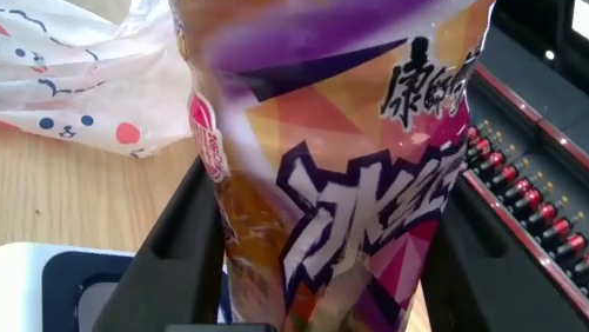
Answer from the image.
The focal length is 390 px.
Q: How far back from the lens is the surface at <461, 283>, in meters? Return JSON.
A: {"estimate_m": 0.08}
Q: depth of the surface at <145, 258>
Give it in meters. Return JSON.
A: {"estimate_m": 0.08}
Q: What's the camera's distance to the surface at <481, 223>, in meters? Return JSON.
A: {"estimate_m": 0.09}
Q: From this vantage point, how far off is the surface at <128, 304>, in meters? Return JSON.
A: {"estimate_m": 0.07}
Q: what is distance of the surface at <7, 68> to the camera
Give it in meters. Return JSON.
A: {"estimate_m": 0.20}
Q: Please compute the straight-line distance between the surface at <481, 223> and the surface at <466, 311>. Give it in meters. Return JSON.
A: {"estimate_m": 0.02}
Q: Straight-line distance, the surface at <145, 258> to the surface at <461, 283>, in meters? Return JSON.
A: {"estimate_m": 0.07}
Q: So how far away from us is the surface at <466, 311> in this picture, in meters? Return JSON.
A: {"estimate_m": 0.08}
